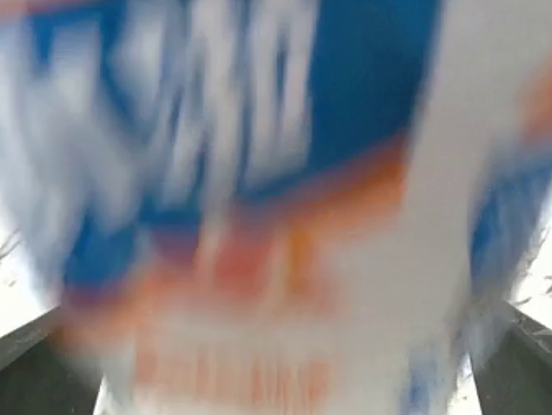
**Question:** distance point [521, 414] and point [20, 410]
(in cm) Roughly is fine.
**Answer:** 9 centimetres.

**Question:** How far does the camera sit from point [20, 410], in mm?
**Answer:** 107 millimetres.

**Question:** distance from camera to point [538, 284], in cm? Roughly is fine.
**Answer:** 33 centimetres.

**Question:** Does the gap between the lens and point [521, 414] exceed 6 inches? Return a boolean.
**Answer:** False

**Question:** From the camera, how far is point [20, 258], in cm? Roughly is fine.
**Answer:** 30 centimetres.

